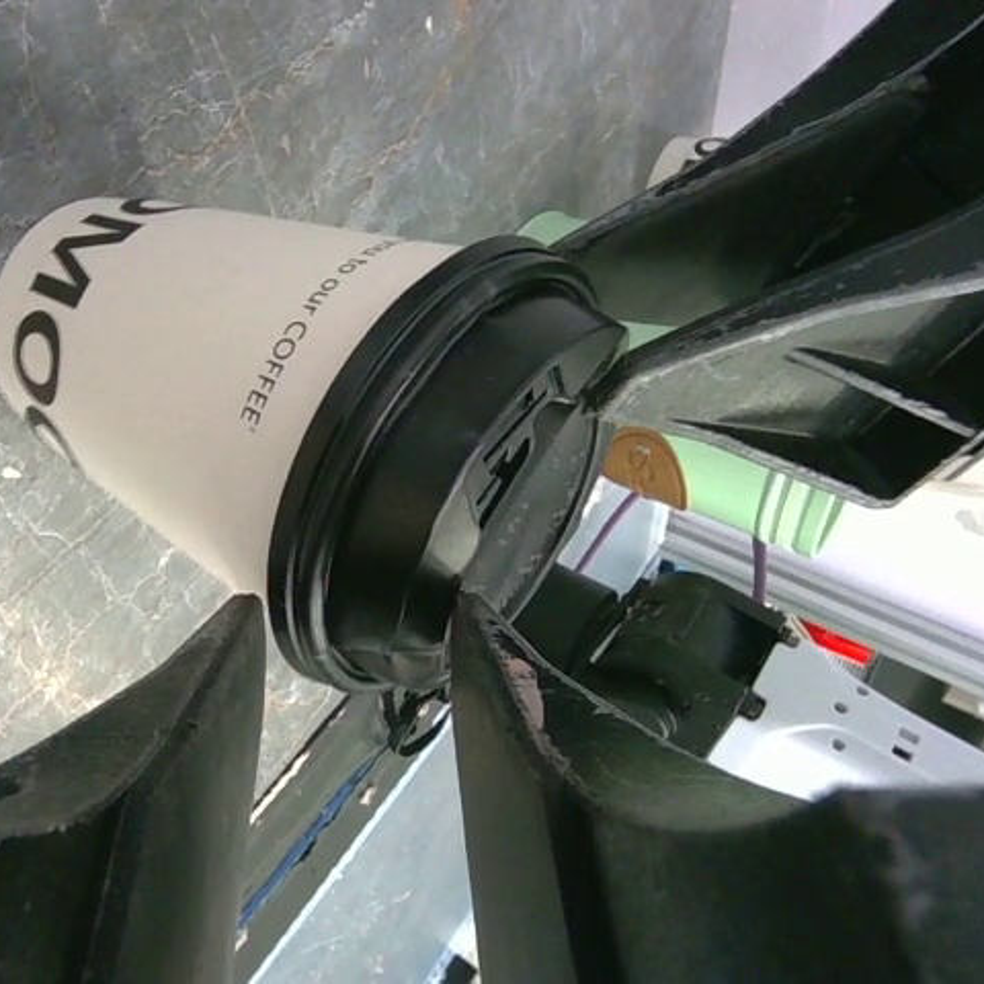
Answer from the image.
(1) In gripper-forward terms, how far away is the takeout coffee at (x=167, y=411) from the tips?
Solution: 30 millimetres
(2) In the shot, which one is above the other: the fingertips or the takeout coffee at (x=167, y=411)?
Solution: the takeout coffee at (x=167, y=411)
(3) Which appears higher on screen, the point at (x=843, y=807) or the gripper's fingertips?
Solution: the gripper's fingertips
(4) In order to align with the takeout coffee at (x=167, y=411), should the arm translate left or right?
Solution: left
